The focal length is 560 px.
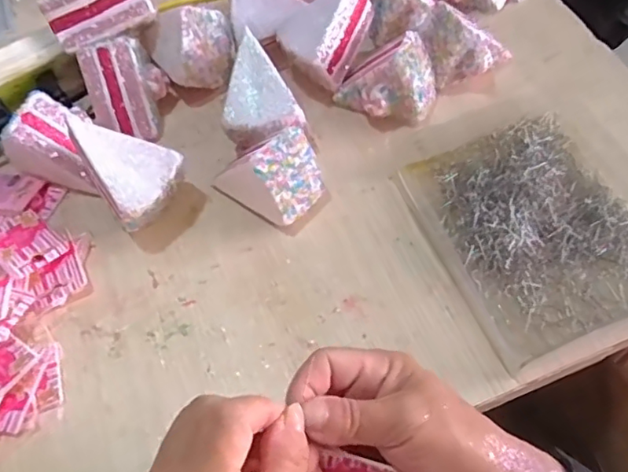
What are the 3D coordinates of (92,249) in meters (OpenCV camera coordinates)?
(-0.182, 0.012, 0.475)

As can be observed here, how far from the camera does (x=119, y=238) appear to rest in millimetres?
479

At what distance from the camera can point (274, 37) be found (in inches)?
21.05

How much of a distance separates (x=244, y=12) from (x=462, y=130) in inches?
9.30

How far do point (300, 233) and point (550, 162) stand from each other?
21.7 centimetres

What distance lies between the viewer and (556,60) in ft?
1.758

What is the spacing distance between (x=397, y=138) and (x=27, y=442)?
37.8 centimetres

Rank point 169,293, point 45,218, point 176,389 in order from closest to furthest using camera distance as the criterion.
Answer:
point 176,389 < point 169,293 < point 45,218

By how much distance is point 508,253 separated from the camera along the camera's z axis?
1.349ft

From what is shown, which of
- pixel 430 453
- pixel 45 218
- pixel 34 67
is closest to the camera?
pixel 430 453

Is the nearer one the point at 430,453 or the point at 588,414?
the point at 430,453

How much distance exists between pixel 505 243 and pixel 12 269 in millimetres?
380

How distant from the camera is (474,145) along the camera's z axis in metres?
0.483

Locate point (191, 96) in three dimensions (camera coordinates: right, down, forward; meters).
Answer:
(-0.120, -0.138, 0.568)

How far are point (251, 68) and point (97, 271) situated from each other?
0.208 metres

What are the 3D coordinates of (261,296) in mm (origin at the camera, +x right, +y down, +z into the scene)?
(-40, 47, 435)

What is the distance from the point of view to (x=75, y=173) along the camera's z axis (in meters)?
0.496

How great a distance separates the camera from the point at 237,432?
0.754ft

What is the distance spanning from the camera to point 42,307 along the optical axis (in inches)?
17.33

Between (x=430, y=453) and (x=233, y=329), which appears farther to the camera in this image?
(x=233, y=329)

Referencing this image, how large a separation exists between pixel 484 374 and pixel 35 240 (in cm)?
36.5

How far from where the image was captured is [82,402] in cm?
40.1

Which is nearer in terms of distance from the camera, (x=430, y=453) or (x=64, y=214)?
(x=430, y=453)
